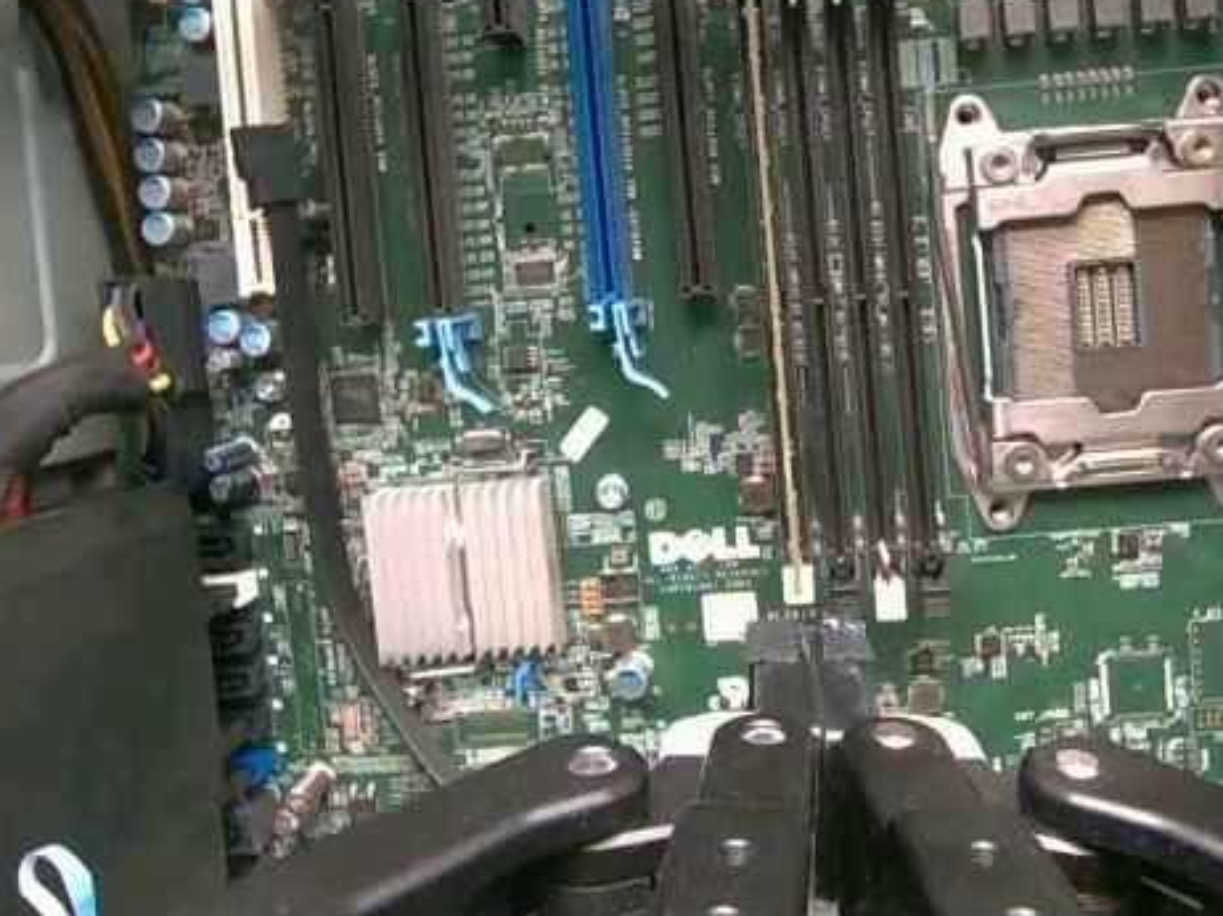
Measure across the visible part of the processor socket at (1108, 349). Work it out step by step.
Physical size ~ 8.3 cm
Endpoints: (1091, 128), (1119, 482)
Size in pixels = sqrt((1119 - 1091)**2 + (482 - 128)**2) = 355 px
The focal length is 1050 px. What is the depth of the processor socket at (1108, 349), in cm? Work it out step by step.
Distance = focal length * physical size / size in pixels = 1050 * 8.3 / 355 = 24.5 cm
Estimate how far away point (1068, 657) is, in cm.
25.1
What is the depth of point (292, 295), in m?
0.246
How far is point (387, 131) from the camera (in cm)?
25.5
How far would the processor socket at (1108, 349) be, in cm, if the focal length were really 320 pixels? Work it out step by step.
Distance = focal length * physical size / size in pixels = 320 * 8.3 / 355 = 7.5 cm
